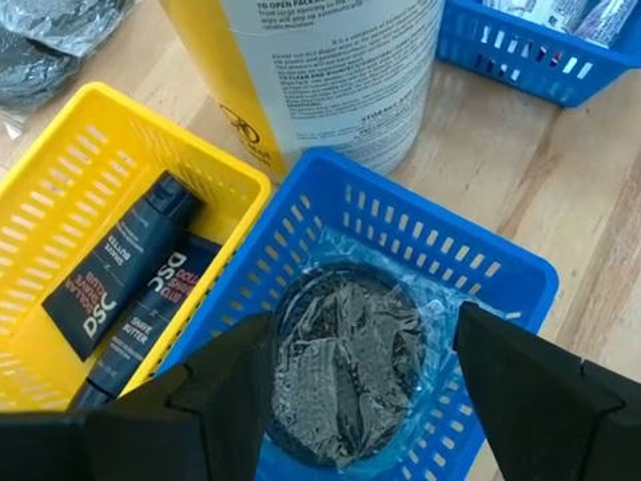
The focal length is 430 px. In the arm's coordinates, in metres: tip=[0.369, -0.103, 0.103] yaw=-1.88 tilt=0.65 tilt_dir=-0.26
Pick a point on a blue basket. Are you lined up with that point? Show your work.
Blue basket: pixel (541, 60)
Spot straight below the gripper: (355, 346)
Gap right in the picture ≈ 0.093 m
Gap up in the picture ≈ 0.134 m
Picture right, in the arm's axes = (cos(yaw), sin(yaw)) = (cos(-1.88), sin(-1.88)) = (-0.304, -0.953)
Picture up, in the arm's axes = (-sin(yaw), cos(yaw)) = (0.953, -0.304)
Move = gap right × picture right + gap up × picture up = 0.093 × (-0.304, -0.953) + 0.134 × (0.953, -0.304) = (0.099, -0.129) m
New position = tip + move = (0.369, -0.103) + (0.099, -0.129) = (0.468, -0.232) m
Length of the move = √(0.099² + (-0.129)²) = 0.163 m
Lined up (within 0.02 m)? 0.163 ≥ 0.02, so no
